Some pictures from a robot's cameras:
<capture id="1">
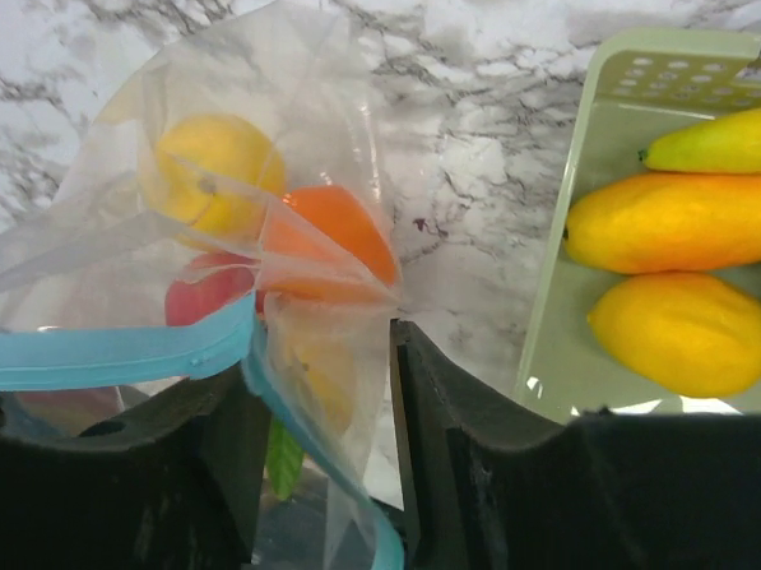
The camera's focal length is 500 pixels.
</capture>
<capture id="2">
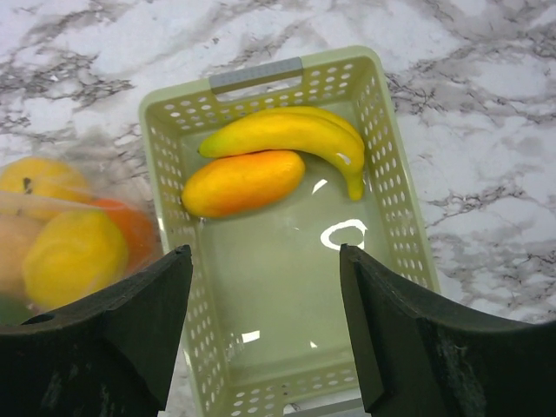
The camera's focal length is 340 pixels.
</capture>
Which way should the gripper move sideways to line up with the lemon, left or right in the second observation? left
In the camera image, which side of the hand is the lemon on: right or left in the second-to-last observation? right
